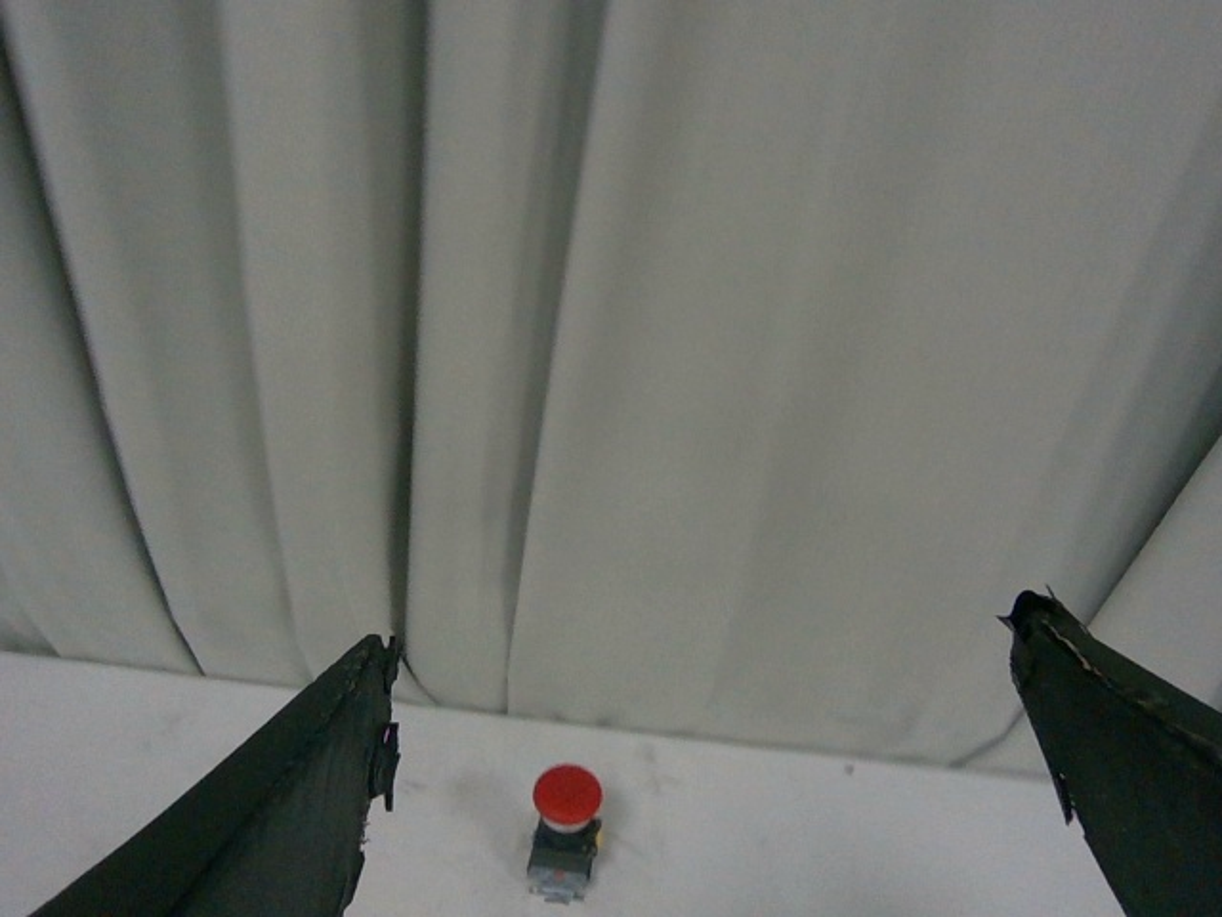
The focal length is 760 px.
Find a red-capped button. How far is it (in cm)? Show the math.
Position in the image: (566, 791)
Endpoints: (544, 773), (590, 819)
Apparent size = sqrt((590 - 544)^2 + (819 - 773)^2) = 65 px
True size ≈ 3.5 cm
Depth = focal length * true size / apparent size = 760 * 3.5 / 65 = 40.9 cm
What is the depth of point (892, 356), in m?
0.369
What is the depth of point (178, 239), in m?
0.367
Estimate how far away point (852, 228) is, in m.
0.339
